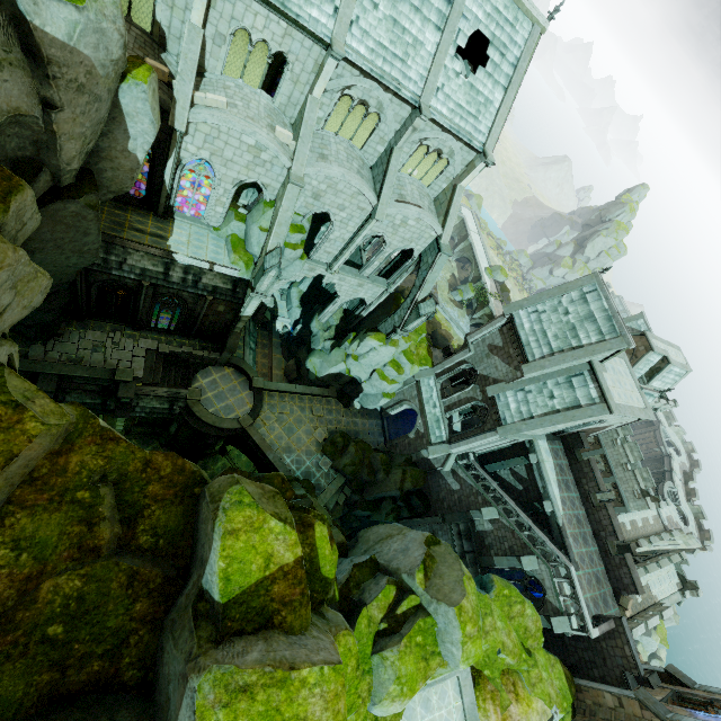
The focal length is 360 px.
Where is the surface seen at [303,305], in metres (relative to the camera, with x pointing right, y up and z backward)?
(-6.82, 6.55, -43.19)

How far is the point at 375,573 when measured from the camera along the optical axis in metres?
16.3

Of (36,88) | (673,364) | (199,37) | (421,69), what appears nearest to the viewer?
(36,88)

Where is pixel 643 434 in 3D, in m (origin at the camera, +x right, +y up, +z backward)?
(53.59, -13.96, -68.19)

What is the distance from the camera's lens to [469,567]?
1038 inches

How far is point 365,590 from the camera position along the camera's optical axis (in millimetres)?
15305

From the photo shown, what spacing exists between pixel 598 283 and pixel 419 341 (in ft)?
47.9

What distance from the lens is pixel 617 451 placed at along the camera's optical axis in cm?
4109

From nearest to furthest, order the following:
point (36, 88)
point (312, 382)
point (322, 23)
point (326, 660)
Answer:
1. point (326, 660)
2. point (36, 88)
3. point (322, 23)
4. point (312, 382)

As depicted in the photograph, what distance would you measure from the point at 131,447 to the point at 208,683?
626 centimetres

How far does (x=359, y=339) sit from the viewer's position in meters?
30.7

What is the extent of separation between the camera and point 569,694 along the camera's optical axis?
20016 millimetres

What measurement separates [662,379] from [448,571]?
39678 mm

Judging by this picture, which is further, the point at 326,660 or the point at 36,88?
the point at 36,88

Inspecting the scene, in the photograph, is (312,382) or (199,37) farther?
(312,382)

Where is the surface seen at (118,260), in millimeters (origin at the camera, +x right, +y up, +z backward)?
(-13679, 5644, -20406)

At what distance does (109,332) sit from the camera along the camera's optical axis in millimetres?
24391

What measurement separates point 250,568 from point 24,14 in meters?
14.6

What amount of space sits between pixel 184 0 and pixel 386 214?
14059 millimetres

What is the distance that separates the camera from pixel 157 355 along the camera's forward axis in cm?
2583

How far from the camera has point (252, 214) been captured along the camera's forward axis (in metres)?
22.3

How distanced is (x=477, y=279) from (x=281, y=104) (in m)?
48.3
